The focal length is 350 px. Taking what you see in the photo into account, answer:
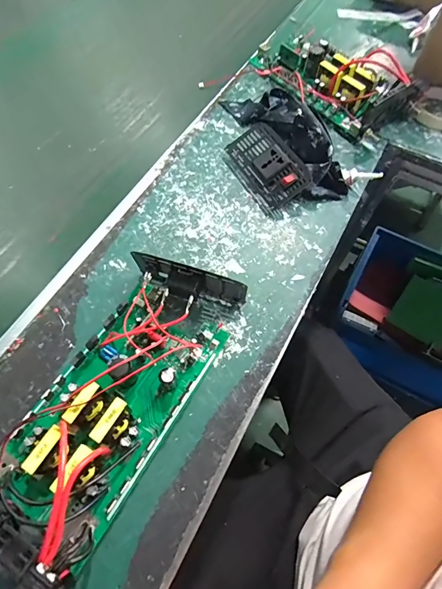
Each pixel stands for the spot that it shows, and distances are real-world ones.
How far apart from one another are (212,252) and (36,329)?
230 millimetres

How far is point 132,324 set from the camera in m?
0.40

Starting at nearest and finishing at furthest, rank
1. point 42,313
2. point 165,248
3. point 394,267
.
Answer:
point 42,313 < point 165,248 < point 394,267

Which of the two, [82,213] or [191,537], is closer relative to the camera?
[191,537]

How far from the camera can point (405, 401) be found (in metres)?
1.05

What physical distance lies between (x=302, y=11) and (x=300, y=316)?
0.68 metres

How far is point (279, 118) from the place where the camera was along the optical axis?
1.723ft

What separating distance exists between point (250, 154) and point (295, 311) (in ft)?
0.80

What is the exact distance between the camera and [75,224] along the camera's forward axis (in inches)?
35.33

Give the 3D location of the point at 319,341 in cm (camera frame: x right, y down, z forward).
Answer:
(17.3, 8.3, 61.0)

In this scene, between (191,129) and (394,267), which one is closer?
(191,129)

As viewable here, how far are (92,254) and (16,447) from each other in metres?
0.23

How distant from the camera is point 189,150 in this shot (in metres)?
0.53

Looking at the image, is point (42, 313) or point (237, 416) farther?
point (42, 313)

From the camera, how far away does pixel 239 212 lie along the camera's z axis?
485 mm

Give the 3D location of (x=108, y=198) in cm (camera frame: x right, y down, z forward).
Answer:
(-30.5, -26.1, 94.1)

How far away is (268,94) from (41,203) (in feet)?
1.97

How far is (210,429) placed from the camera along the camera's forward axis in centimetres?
36.3

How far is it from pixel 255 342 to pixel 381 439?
0.26m

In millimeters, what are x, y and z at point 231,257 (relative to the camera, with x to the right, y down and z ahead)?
(13, -48, 452)

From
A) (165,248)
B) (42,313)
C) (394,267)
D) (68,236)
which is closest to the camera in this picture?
(42,313)

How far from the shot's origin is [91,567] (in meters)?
0.31

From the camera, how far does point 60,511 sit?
0.27 meters
